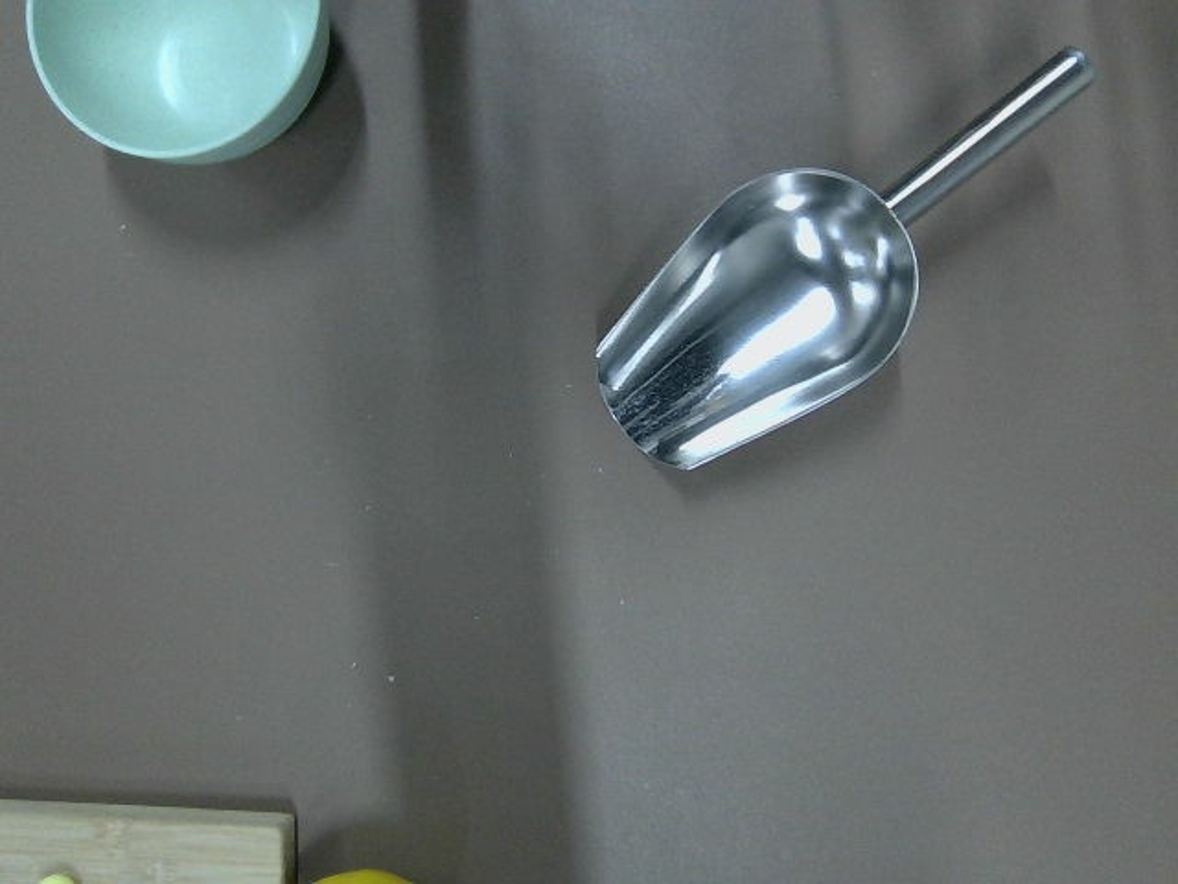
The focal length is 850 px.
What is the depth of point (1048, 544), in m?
0.39
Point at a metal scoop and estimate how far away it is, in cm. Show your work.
Pixel: (783, 302)
Edges: (782, 171), (914, 303)
Apparent size = sqrt((914 - 782)^2 + (303 - 171)^2) = 187 px
Real size ≈ 7.8 cm
Depth = focal length * real size / apparent size = 850 * 7.8 / 187 = 35.5 cm
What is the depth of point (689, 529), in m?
0.40
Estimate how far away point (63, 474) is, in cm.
42.8
